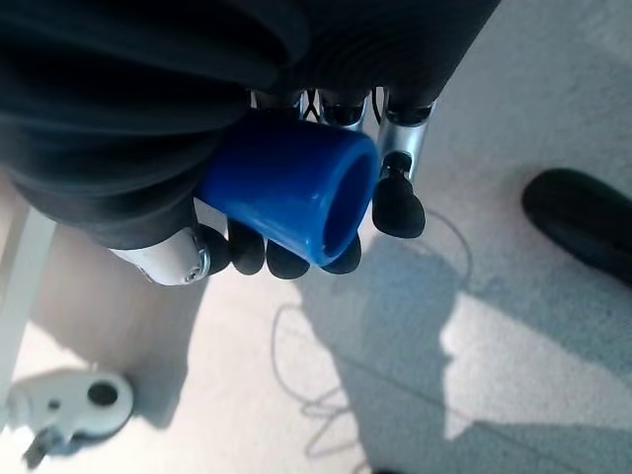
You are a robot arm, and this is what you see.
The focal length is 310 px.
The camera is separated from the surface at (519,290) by 336 millimetres.
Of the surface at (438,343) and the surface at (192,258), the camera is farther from the surface at (438,343).
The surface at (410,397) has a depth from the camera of 364 millimetres.
